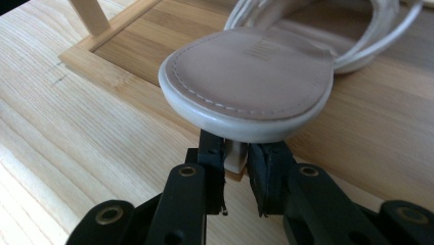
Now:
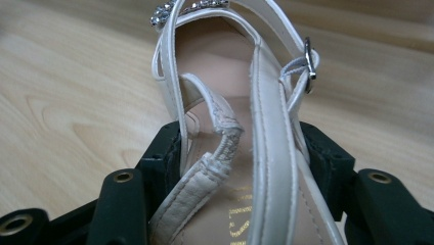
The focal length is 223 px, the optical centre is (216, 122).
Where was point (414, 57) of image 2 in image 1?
out of view
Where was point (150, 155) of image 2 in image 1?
on the gripper
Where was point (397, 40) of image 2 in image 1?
out of view
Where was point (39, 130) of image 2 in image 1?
out of view
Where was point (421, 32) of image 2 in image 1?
out of view
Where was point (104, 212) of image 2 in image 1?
on the gripper
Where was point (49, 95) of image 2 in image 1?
out of view
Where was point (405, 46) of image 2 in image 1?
out of view
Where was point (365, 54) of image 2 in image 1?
out of view
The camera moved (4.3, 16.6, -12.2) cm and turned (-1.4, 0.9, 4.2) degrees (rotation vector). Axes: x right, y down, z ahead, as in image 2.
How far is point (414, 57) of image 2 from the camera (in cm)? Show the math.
Match in image 1: out of view, so can't triangulate
Depth: about 17.9 cm
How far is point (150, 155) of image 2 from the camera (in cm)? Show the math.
Match in image 1: it moves with the camera, so can't triangulate
Depth: about 7.6 cm
